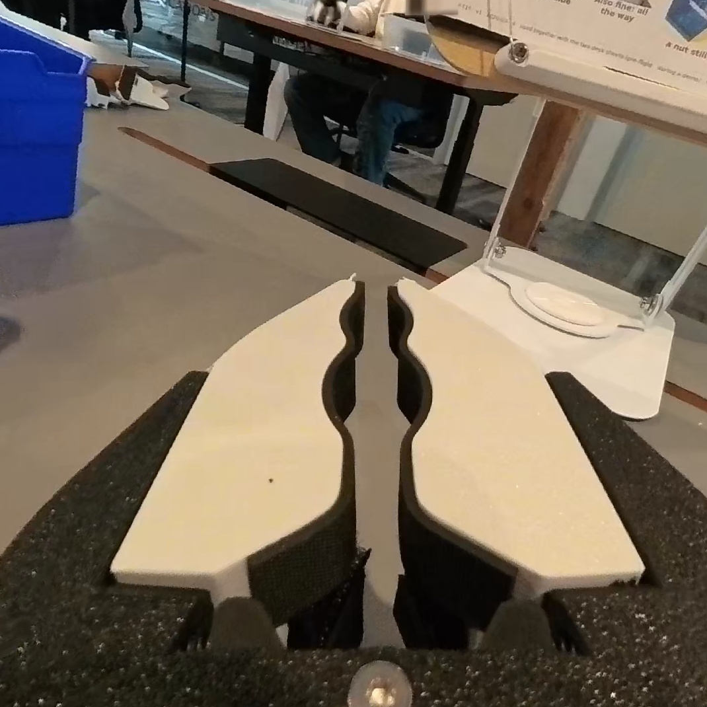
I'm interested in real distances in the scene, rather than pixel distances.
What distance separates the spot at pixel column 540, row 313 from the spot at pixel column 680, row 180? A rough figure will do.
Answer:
3.5 meters
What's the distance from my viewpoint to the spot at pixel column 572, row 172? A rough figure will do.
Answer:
3.4 meters
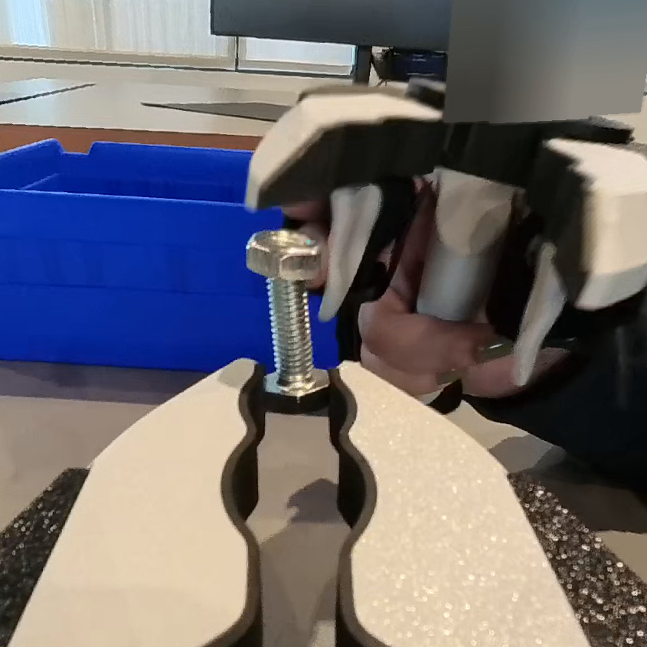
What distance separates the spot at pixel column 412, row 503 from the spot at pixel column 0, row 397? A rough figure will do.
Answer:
0.3 meters
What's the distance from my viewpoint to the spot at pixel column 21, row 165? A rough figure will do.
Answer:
0.5 meters
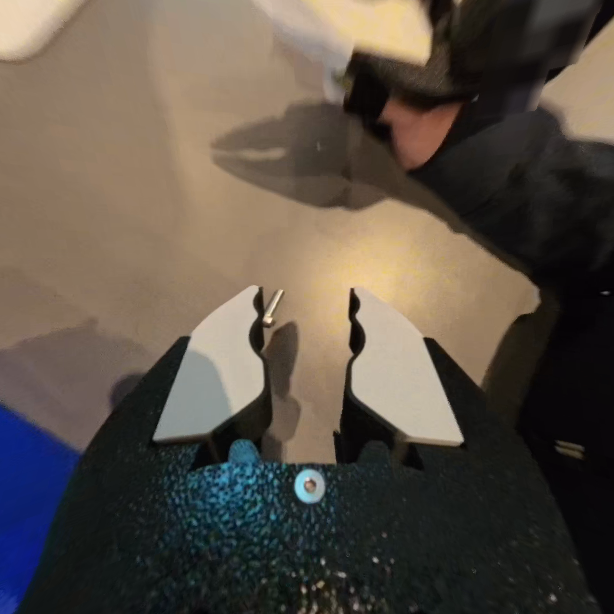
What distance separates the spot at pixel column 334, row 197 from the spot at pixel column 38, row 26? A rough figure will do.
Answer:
0.3 meters
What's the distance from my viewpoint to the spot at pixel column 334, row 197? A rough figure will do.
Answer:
0.2 meters
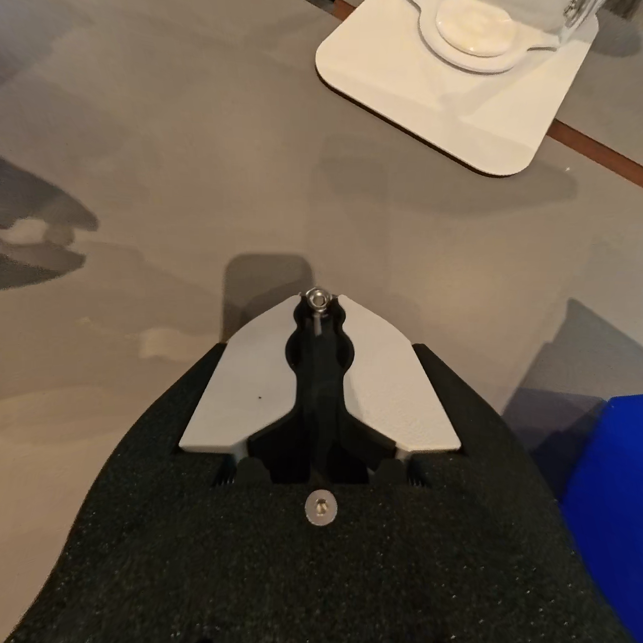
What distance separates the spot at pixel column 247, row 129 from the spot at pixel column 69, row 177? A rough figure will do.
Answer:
0.1 meters
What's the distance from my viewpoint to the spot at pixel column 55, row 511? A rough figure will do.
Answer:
0.1 meters
